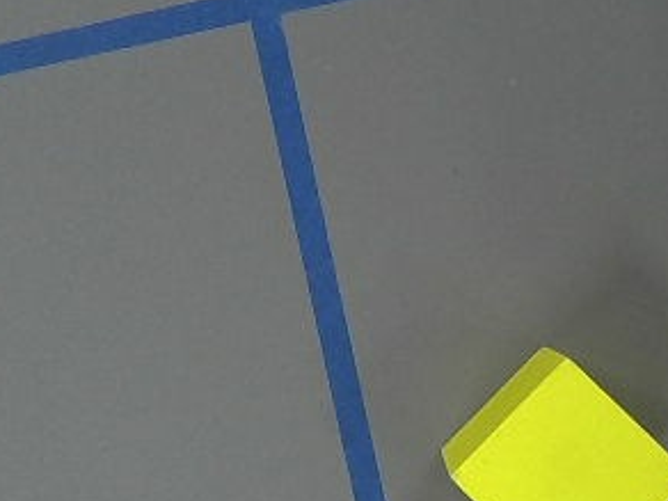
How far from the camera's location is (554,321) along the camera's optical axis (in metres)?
0.35

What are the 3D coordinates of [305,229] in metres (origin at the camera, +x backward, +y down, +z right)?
(-0.357, -0.007, -0.009)

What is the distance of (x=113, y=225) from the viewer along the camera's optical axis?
361mm

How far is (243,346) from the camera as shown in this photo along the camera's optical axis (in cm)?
35.8

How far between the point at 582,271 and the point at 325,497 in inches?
4.54

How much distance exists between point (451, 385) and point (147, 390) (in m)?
0.10

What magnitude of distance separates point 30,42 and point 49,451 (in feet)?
0.45

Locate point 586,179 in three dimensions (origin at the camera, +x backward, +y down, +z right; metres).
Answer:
(-0.352, -0.023, 0.084)

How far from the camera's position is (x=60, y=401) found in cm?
36.1

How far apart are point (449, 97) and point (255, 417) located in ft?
0.41

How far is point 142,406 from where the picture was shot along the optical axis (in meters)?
0.36

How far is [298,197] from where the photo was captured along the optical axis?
35.7 cm

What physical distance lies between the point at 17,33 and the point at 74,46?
0.064 feet

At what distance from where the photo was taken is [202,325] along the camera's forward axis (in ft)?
1.18

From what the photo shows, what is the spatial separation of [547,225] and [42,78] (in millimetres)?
175

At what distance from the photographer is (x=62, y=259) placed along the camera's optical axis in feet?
1.19

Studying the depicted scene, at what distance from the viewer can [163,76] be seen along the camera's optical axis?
1.182ft

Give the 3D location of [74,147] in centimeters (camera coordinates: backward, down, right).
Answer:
(-36.2, -3.4, -8.6)
